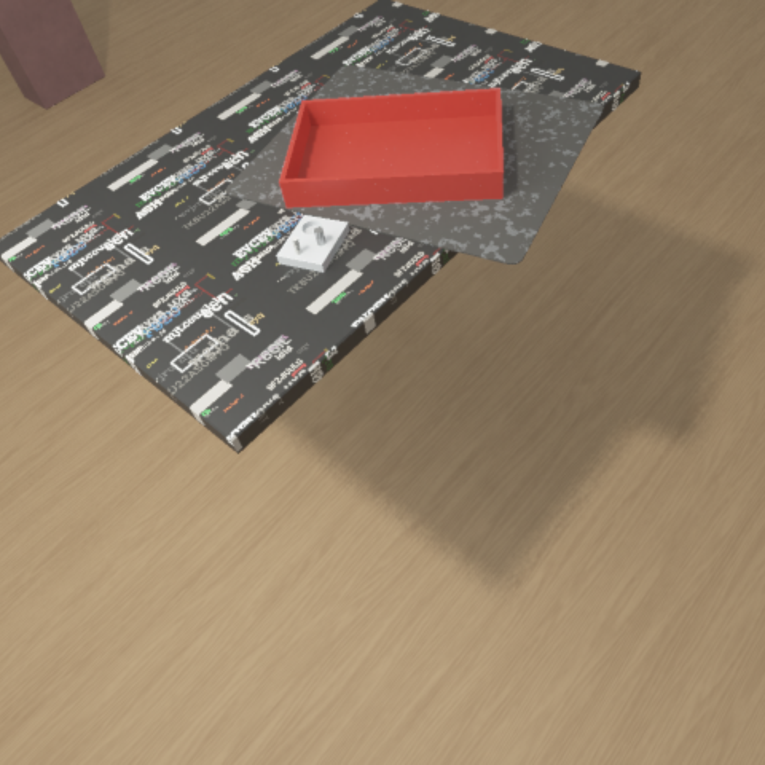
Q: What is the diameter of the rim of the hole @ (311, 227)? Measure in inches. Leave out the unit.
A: 1.0
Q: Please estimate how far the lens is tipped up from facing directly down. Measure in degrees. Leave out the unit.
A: 38
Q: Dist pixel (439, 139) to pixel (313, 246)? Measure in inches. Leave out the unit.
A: 10.3
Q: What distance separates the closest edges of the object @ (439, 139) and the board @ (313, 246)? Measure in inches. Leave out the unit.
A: 1.1
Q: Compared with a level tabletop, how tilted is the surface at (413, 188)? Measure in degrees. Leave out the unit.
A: 90
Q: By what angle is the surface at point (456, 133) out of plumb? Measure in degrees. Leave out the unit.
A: 90
